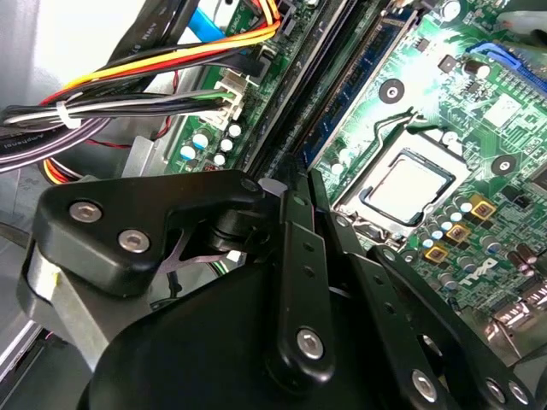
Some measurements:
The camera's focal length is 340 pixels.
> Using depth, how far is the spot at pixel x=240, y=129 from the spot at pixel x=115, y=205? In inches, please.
3.6 in
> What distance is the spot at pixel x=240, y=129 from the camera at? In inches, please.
6.4 in
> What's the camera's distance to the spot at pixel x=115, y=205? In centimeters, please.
8.1 cm
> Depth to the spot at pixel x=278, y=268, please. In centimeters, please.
8.8 cm
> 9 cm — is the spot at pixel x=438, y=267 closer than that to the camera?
No
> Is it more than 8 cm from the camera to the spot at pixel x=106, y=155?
Yes
